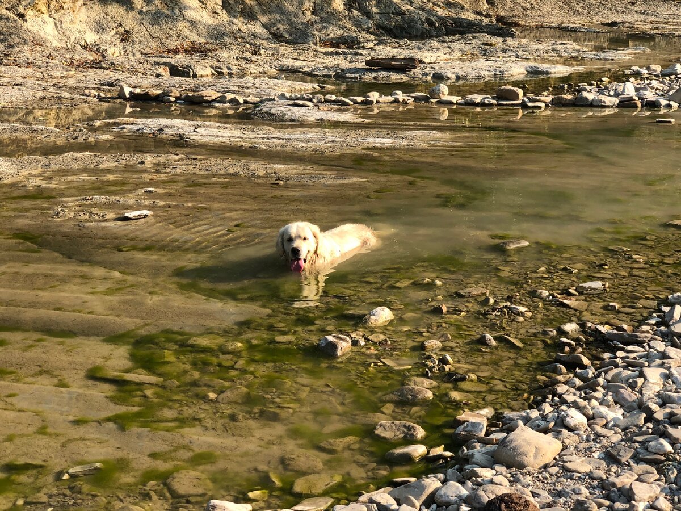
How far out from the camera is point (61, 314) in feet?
20.0

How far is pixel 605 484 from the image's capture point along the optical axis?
12.1 feet

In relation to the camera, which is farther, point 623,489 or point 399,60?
point 399,60

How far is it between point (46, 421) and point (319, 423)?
1.63 metres

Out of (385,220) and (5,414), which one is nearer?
(5,414)

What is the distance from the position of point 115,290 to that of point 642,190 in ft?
22.2

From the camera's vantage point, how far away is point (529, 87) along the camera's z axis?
21047 mm

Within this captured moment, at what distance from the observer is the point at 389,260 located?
24.9 ft

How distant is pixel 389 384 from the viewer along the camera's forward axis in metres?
5.20

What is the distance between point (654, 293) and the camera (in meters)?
6.62

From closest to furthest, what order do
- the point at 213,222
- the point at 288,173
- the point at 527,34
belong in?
the point at 213,222 < the point at 288,173 < the point at 527,34

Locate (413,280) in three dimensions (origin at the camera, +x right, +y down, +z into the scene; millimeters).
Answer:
(673, 231, 7051)

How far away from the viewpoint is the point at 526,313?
6219 mm

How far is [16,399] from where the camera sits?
4.82m

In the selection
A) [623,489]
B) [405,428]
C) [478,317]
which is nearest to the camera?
[623,489]

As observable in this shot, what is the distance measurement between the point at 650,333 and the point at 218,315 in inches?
132

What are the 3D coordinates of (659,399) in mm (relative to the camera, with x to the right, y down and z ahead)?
(1857, 842, 4488)

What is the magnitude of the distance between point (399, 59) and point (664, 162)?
15105mm

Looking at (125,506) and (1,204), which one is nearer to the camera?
(125,506)

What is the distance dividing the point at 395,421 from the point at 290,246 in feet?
9.29

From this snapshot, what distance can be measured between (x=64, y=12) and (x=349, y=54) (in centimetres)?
975

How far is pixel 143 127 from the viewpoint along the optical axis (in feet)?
46.5

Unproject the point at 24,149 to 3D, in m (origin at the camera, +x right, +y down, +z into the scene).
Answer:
(-5.06, -1.69, 12.32)
